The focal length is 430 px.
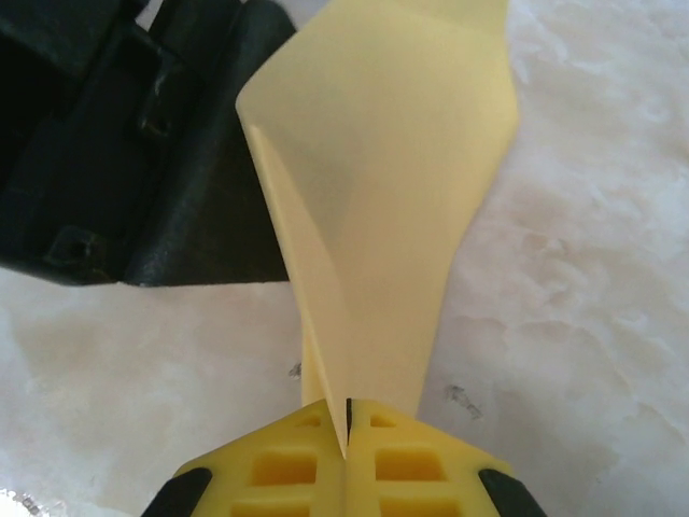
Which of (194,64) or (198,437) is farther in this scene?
(198,437)

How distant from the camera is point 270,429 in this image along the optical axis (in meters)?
0.077

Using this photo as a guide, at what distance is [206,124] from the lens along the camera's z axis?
0.075m

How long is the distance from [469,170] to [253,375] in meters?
0.107

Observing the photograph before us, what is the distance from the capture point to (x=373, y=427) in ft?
0.252

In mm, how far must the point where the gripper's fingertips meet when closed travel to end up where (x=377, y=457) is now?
25

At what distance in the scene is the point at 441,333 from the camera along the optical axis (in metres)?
0.149

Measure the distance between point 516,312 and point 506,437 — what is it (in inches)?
1.70

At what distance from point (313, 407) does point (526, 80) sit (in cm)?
17.9

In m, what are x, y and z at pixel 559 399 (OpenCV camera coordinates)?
(0.074, 0.047, 0.145)

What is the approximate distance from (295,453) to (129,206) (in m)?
0.051

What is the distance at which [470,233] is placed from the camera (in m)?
0.163

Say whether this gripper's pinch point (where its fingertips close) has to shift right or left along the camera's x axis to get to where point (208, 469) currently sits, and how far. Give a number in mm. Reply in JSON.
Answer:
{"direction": "left", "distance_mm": 21}

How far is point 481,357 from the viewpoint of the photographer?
0.483 feet

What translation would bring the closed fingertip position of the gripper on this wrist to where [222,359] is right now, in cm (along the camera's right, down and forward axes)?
(-4.1, -0.4, 4.6)

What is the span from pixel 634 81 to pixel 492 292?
0.438ft

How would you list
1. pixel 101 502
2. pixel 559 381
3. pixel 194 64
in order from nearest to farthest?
pixel 194 64
pixel 101 502
pixel 559 381

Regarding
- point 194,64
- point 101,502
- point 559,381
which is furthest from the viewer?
point 559,381

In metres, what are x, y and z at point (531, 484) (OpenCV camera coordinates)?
(0.060, 0.071, 0.135)

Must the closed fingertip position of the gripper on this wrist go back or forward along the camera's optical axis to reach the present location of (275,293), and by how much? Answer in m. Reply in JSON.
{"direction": "forward", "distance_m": 0.055}

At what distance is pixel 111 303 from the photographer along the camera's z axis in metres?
0.142

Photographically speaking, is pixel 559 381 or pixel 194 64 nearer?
pixel 194 64

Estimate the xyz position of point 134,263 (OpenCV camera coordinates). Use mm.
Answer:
(-36, 0, 71)

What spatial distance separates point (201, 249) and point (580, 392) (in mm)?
138

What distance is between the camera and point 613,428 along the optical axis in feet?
0.468

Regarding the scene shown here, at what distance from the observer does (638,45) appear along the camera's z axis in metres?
0.206

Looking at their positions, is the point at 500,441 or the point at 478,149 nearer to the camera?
the point at 500,441
